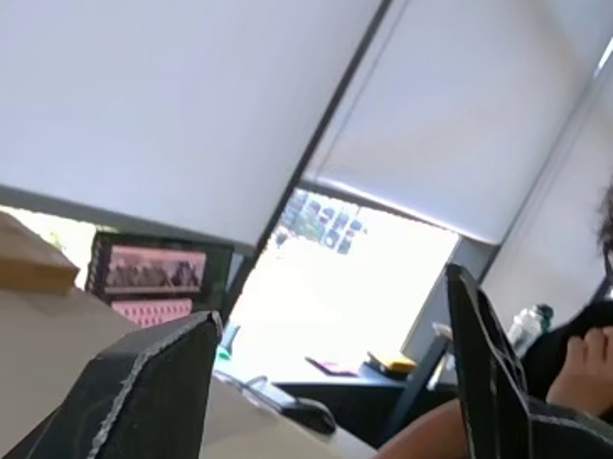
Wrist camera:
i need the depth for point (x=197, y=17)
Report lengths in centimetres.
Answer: about 95.5 centimetres
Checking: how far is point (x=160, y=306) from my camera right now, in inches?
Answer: about 34.4 inches
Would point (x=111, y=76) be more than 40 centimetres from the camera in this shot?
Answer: yes
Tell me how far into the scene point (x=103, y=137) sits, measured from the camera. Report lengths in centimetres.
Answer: about 91.0 centimetres
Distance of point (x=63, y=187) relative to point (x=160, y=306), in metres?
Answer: about 0.194 metres
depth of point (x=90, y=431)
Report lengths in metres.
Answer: about 0.068 metres
